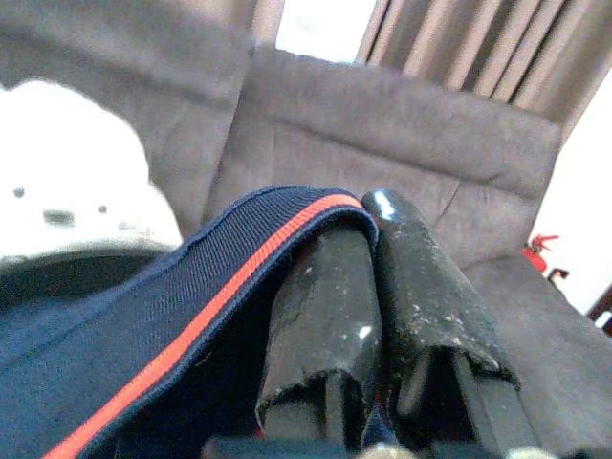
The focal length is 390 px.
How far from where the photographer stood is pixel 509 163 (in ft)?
3.229

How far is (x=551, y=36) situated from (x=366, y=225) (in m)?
1.188

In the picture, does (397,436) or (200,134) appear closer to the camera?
(397,436)

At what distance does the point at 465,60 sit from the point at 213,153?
69.9cm

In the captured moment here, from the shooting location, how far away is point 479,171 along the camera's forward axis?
3.245 feet

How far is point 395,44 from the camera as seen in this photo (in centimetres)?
102.1

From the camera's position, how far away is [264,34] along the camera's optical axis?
103.0 centimetres

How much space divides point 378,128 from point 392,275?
94.3 centimetres

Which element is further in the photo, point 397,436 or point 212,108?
point 212,108

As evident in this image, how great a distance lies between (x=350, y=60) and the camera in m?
1.011

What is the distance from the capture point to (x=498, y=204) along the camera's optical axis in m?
0.997

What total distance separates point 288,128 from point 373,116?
0.696 feet

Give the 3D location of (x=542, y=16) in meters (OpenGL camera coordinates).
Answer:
(0.585, 0.515, -0.950)

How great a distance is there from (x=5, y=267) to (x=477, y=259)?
0.982 meters

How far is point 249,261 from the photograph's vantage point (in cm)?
7.0

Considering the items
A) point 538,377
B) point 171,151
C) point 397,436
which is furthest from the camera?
point 171,151

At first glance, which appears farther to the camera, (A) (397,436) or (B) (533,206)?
(B) (533,206)

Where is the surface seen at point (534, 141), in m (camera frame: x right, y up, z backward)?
(0.584, 0.215, -0.984)

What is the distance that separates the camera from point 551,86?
3.379 ft

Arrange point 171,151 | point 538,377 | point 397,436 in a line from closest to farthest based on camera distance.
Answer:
1. point 397,436
2. point 538,377
3. point 171,151

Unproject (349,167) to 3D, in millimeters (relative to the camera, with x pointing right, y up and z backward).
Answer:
(108, 141, -955)

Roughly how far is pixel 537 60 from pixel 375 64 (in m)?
0.425

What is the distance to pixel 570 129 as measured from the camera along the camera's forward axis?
3.412 ft
